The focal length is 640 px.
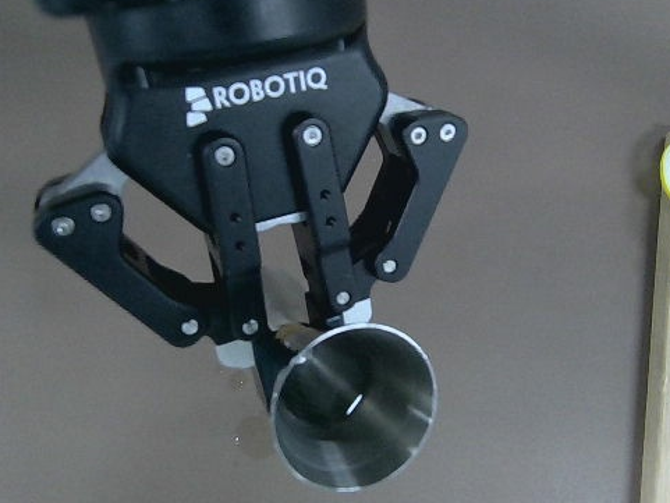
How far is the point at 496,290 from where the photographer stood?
1.464 ft

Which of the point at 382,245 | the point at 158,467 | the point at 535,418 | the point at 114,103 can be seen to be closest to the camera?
the point at 114,103

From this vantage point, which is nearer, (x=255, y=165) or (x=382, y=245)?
(x=255, y=165)

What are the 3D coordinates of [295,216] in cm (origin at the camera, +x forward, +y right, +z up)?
(19.8, -1.2, 1.1)

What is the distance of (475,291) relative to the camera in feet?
1.458

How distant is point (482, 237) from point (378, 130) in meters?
0.258

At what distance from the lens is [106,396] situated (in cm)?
40.7

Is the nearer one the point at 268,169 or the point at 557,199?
the point at 268,169

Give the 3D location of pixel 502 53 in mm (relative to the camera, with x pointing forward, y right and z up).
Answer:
(470, 121, 143)

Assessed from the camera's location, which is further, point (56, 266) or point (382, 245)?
point (56, 266)

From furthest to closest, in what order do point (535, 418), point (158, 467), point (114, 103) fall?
point (535, 418) → point (158, 467) → point (114, 103)

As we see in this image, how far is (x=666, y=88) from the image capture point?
0.482 metres

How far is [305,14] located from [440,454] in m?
0.341

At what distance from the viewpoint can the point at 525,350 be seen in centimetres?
44.3

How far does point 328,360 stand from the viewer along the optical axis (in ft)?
0.668

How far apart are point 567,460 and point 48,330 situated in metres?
0.355

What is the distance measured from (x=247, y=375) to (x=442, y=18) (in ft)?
0.939

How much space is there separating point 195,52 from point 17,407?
32.7 cm

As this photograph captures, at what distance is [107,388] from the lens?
40.8 centimetres

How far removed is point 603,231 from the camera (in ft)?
1.512

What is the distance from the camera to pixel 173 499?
40.4 centimetres

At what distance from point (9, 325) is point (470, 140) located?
32.8cm

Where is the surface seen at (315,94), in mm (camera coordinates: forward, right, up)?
(185, -5, 44)
